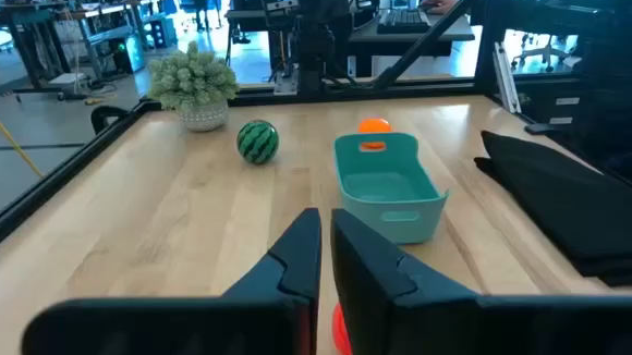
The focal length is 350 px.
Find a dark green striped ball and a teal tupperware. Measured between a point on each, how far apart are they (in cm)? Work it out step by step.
Dark green striped ball: at (256, 139), depth ≈ 49.0 cm
Teal tupperware: at (402, 193), depth ≈ 42.2 cm
Gap in the image plane ≈ 19.4 cm
Depth gap = 49.0 − 42.2 = 6.8 cm
Total distance = √(gap in the image plane² + depth gap²) = √(19.4² + 6.8²) = 20.6 cm
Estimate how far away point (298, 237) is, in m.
0.084
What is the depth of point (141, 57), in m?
4.510
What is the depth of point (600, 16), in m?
0.708
